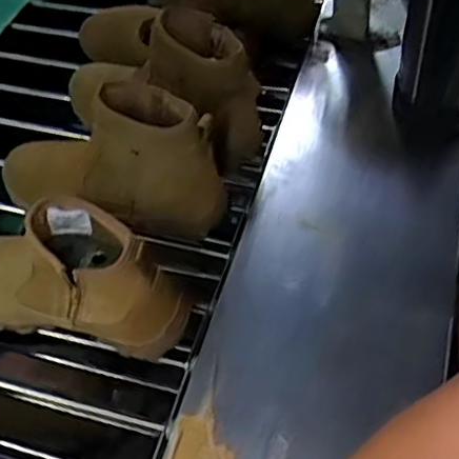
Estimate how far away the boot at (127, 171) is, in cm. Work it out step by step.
Edge pixels: (4, 161), (226, 207)
Real size ≈ 26.0 cm
Apparent size = √((226 - 4)² + (207 - 161)²) = 227 px
Focal length ≈ 650 px
Depth = focal length × real size / apparent size = 650 × 26.0 / 227 = 74.4 cm
